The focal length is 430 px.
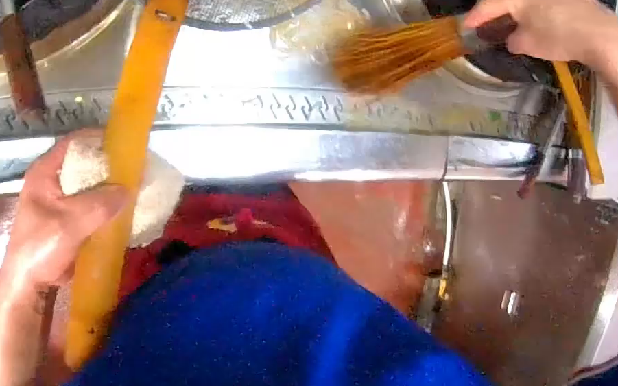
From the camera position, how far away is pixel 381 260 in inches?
69.89

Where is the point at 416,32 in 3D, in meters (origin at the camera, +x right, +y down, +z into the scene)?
(0.133, -0.194, 0.475)

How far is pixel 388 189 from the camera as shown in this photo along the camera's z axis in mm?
1912

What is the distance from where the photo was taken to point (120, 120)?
0.29 metres

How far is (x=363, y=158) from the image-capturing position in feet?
2.08

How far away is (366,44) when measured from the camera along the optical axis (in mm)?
517

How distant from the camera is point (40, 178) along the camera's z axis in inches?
10.48

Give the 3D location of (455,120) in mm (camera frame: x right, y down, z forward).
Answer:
(271, -135, 743)

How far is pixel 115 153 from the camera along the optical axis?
294 millimetres

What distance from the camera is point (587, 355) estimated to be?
986 mm

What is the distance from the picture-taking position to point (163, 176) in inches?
13.15
